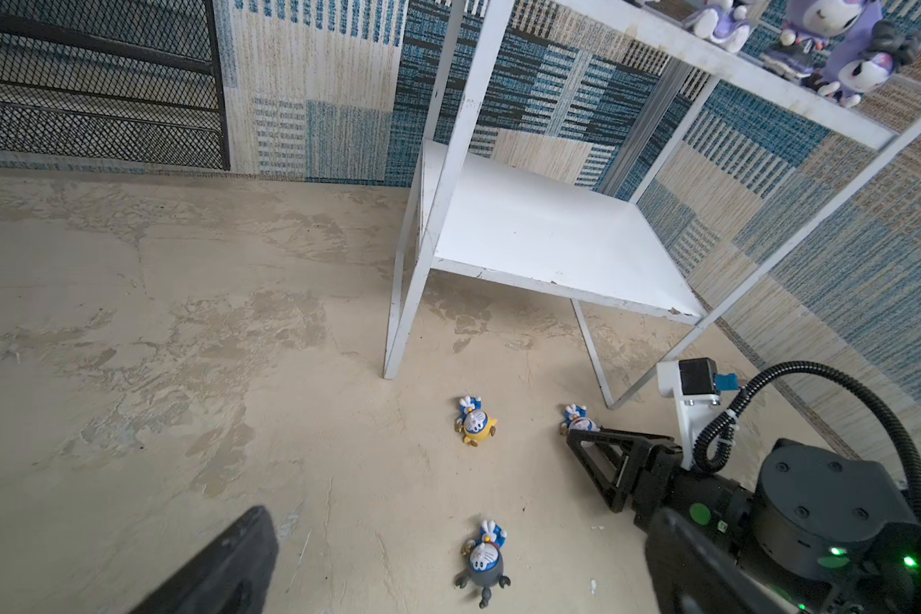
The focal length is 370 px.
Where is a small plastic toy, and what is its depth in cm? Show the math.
Position in the image: (473, 423)
Opposite edges: (459, 402), (486, 438)
Span in the image = sqrt((486 - 459)^2 + (438 - 402)^2) = 45 px
True span: about 4.6 cm
Depth = focal length * true span / span in the image = 370 * 4.6 / 45 = 37.8 cm
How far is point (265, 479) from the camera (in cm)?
30.3
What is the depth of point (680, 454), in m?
0.324
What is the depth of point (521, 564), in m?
0.324
